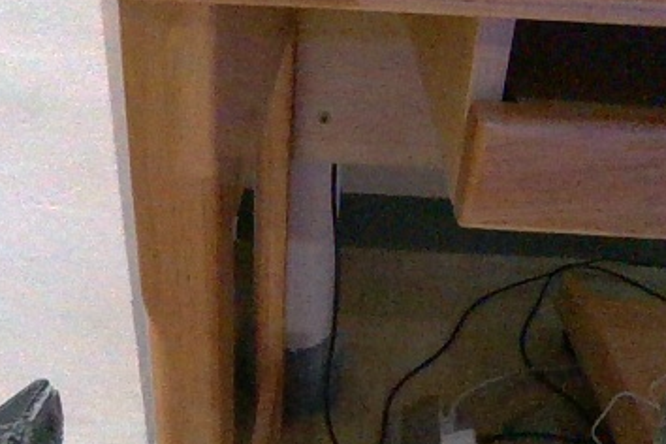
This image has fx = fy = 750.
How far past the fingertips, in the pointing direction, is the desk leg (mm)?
209
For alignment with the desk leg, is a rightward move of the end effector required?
no
